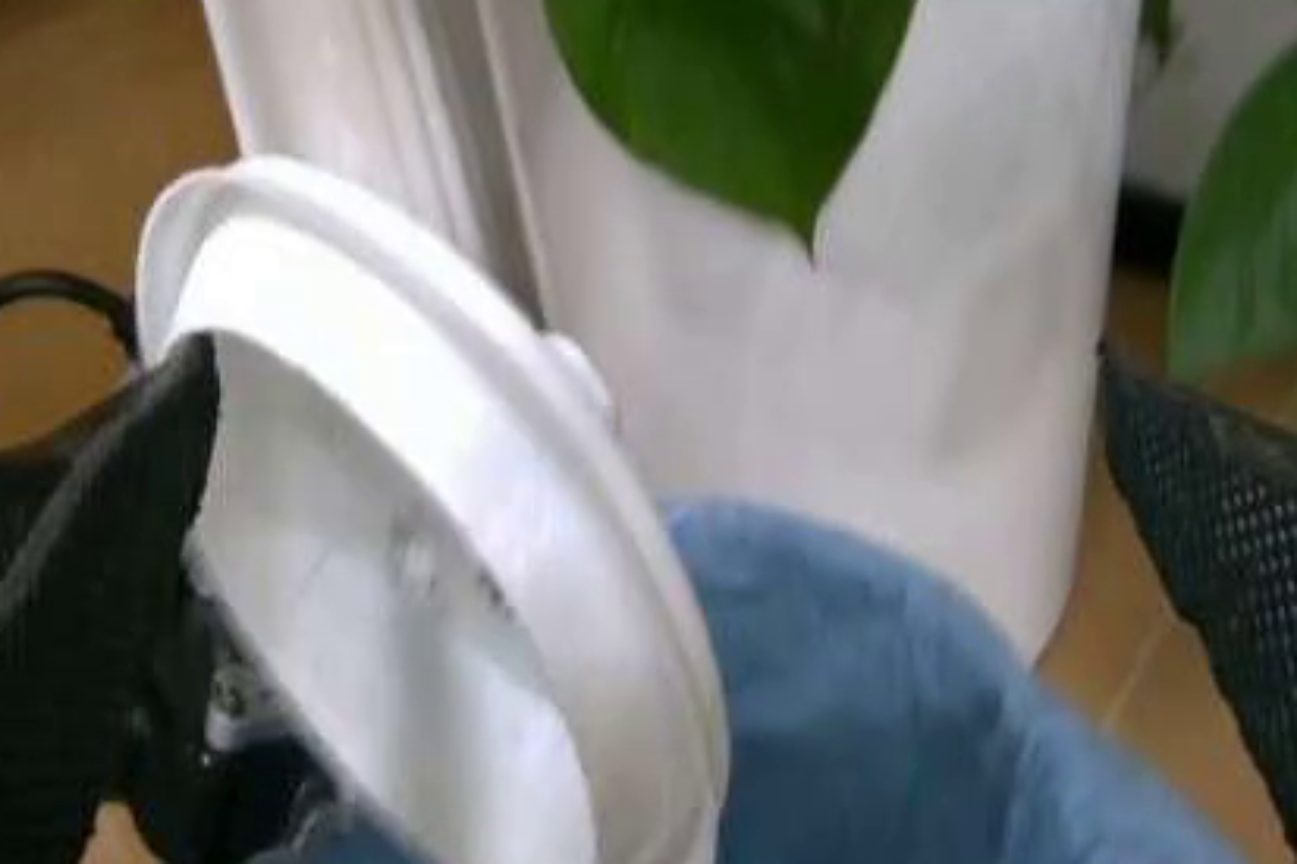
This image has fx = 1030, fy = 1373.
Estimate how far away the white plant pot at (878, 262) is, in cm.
57.1
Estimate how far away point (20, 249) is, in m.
0.918
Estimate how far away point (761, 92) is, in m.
0.365
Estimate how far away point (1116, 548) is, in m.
0.711
